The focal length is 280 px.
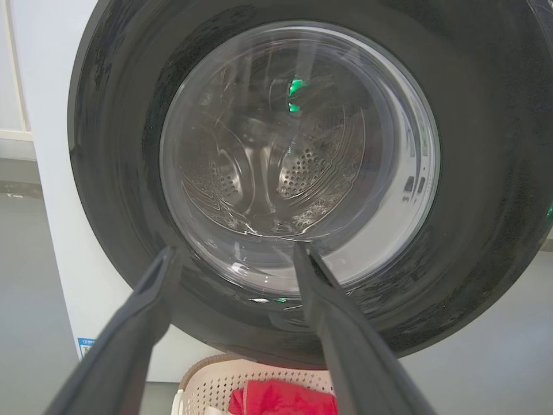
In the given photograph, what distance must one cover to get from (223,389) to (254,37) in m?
0.501

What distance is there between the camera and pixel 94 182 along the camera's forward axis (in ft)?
0.912

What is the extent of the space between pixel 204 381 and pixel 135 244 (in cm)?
25.9

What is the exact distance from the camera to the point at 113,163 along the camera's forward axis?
0.282 metres

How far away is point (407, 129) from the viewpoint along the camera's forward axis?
0.353 metres

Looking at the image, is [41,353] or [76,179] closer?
[76,179]

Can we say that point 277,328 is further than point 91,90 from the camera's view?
Yes

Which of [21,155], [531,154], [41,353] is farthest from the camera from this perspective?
[21,155]

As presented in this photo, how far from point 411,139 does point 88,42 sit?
36.1 cm

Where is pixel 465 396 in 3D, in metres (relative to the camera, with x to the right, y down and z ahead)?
(0.395, 0.395, 0.623)

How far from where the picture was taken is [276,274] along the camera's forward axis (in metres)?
0.391

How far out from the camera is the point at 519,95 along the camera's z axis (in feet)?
0.730

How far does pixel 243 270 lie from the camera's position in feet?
1.261

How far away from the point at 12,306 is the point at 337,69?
0.783 metres

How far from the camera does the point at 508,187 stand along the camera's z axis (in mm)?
257

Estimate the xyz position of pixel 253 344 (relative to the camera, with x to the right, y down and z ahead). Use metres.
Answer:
(-0.029, 0.167, 0.347)

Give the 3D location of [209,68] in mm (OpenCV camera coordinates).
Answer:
(-69, -143, 280)

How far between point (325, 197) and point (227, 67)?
21.2cm

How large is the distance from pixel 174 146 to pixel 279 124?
12.9 cm

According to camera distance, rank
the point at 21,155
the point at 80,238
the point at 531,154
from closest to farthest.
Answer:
the point at 531,154
the point at 80,238
the point at 21,155

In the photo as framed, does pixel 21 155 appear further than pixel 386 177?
Yes

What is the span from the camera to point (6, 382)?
0.424 meters

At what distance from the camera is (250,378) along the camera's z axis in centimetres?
46.3
